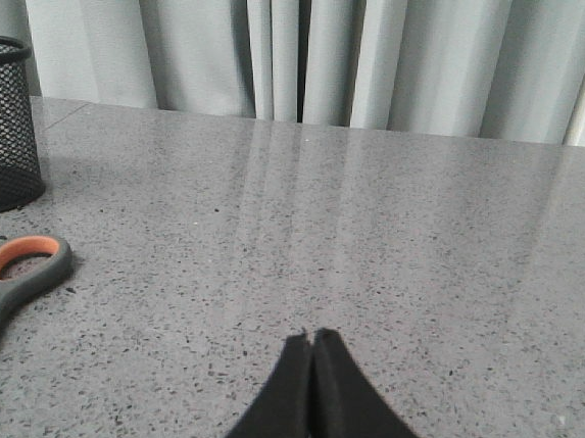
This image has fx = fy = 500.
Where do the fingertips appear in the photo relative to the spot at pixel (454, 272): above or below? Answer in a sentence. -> In the photo, the fingertips are below the spot at pixel (454, 272).
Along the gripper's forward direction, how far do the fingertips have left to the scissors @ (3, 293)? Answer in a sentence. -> The along-axis distance from the fingertips to the scissors @ (3, 293) works out to 4.4 inches.
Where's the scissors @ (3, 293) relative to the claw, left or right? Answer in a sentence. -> The lateral correction needed for the scissors @ (3, 293) is to the left.
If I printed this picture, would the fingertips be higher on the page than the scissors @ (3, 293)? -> No.
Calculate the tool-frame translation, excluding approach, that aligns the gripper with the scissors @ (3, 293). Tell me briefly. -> You'd move 5.6 inches to the left and 1.4 inches down.
